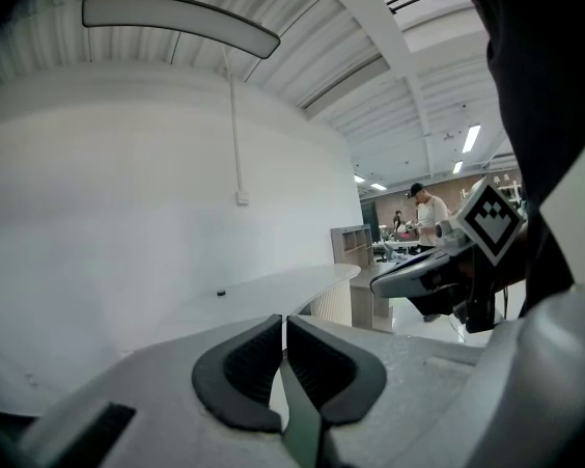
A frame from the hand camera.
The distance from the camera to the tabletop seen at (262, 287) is 3 feet.
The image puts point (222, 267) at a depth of 3 feet.
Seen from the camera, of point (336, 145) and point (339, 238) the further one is point (336, 145).
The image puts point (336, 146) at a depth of 7 feet.
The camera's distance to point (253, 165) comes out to 4 feet.
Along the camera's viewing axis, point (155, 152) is 2 feet out.
